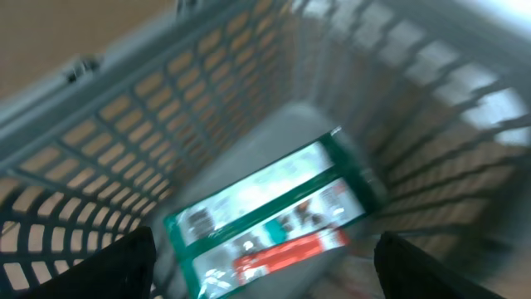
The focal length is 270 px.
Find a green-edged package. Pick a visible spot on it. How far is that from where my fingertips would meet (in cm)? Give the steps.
Where the fingertips would meet: pixel (265, 245), depth ~ 9.5 cm
Green-edged package: pixel (309, 193), depth ~ 40.7 cm
Forward = object depth - fingertip depth = 40.7 - 9.5 = 31.2 cm
Right of the fingertips ~ 6.3 cm
Down from the fingertips ~ 3.3 cm
Distance = sqrt(forward**2 + right**2 + down**2) = sqrt(31.2**2 + 6.3**2 + 3.3**2) = 32.0 cm
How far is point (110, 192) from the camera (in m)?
0.311
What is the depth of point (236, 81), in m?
0.337
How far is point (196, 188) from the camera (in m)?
0.433
